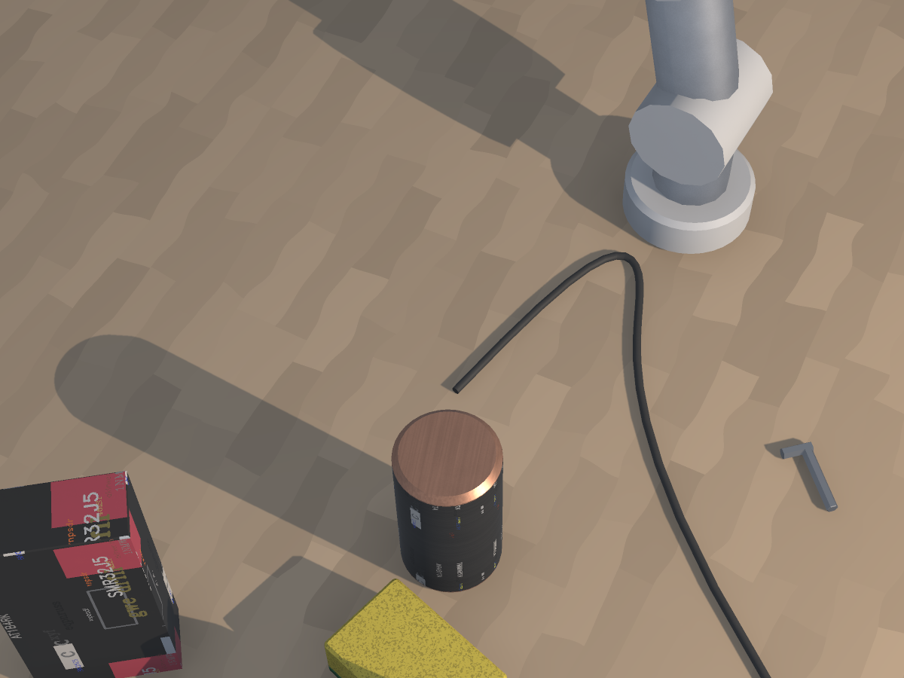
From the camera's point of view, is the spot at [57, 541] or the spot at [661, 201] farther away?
The spot at [661, 201]

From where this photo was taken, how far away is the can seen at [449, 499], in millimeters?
921 millimetres

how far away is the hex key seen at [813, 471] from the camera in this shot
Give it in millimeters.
1057 millimetres

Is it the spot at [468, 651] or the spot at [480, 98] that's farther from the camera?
The spot at [480, 98]

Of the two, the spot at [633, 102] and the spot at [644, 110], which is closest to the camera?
The spot at [644, 110]

